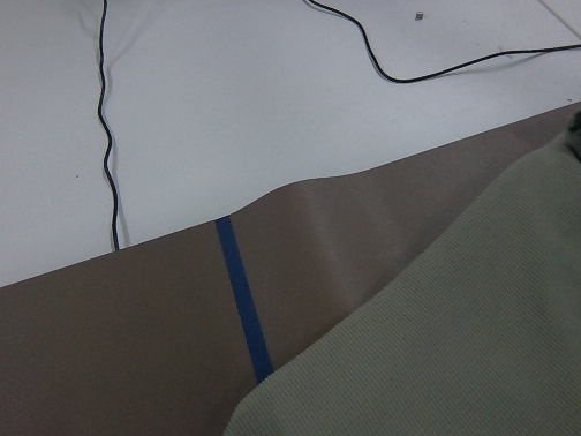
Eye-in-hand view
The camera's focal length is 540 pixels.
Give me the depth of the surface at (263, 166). 51.3 cm
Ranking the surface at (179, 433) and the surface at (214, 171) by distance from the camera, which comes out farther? The surface at (214, 171)
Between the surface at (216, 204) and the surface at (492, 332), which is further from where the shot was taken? The surface at (216, 204)
